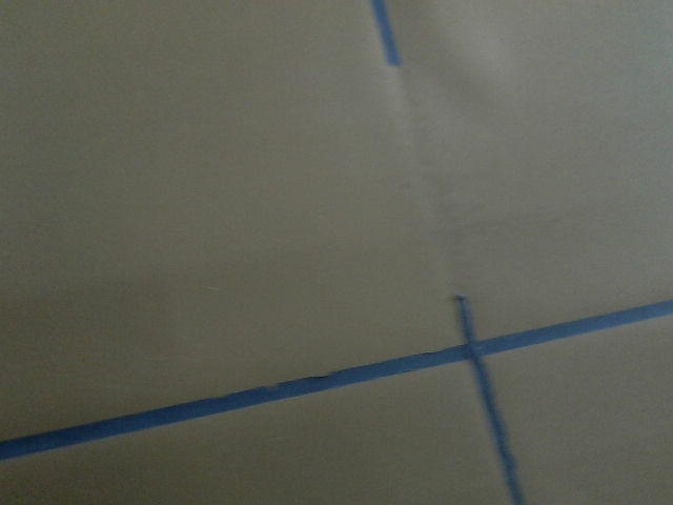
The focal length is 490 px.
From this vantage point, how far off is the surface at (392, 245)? around 0.330 meters
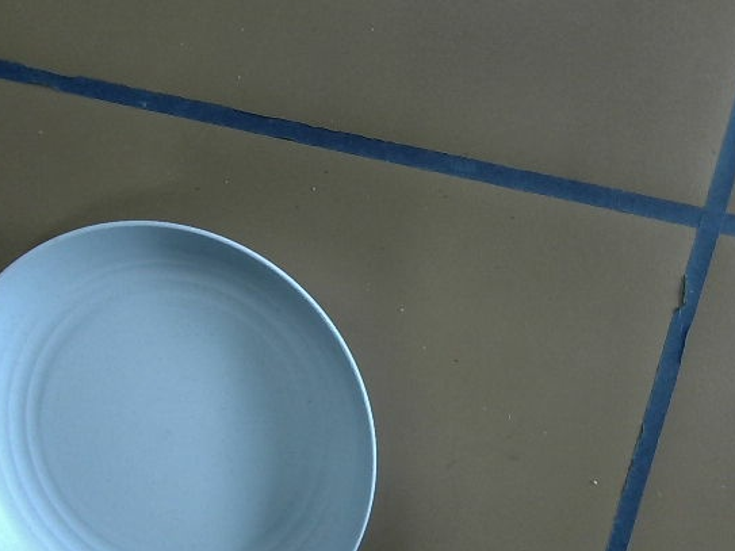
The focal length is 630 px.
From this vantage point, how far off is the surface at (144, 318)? around 0.328 meters
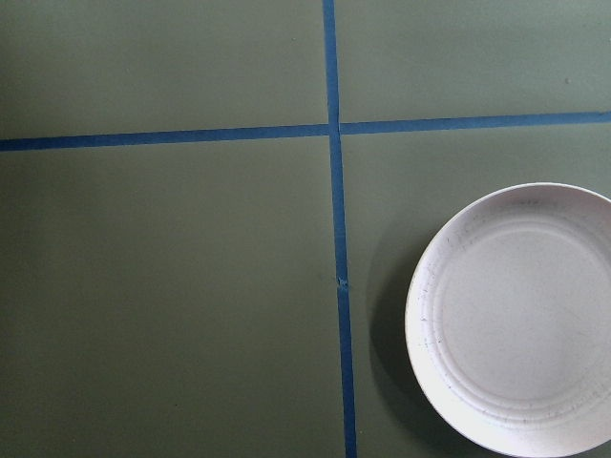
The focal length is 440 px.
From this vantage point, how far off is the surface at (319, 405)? around 0.389 meters
